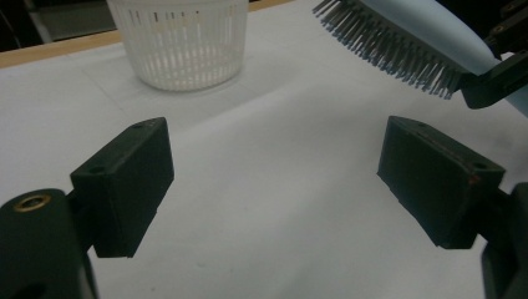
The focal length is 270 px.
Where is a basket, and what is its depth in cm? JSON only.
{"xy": [182, 34], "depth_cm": 24.3}
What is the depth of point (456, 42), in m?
0.152
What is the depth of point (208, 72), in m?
0.284
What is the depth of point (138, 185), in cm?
7.9
